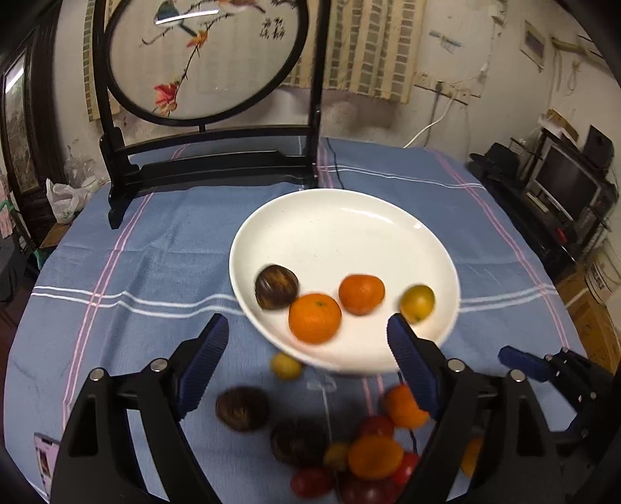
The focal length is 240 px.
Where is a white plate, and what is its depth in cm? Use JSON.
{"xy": [349, 217], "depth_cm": 32.6}
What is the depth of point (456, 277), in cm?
23.6
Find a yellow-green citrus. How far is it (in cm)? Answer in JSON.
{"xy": [417, 303], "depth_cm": 20.6}
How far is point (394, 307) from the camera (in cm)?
24.0
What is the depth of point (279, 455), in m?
0.13
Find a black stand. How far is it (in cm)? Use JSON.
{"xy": [202, 155], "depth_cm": 33.3}
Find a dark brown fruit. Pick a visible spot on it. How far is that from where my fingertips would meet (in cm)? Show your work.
Where the fingertips would meet: at (306, 317), depth ≈ 13.1 cm
Dark brown fruit: at (276, 292), depth ≈ 21.3 cm
Ahead = object depth - fingertip depth = 21.3 - 13.1 = 8.2 cm
Right of the fingertips ≈ -2.7 cm
Down from the fingertips ≈ -0.2 cm
Distance = √(ahead² + right² + down²) = √(8.2² + (-2.7)² + (-0.2)²) = 8.6 cm
